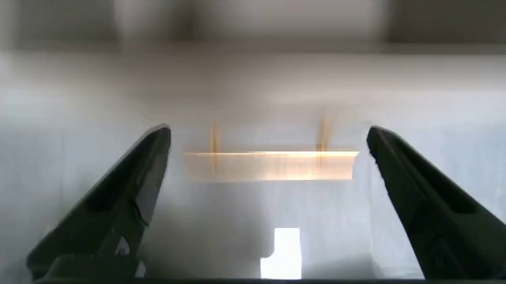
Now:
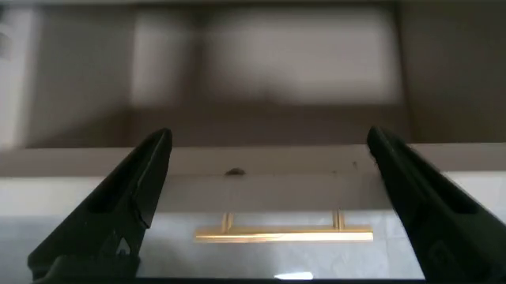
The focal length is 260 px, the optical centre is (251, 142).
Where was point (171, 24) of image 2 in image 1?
out of view
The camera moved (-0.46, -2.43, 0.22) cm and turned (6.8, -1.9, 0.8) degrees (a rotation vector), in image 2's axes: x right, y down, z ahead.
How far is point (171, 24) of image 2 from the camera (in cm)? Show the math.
In image 1: out of view, so can't triangulate
Depth ~ 32.4 cm
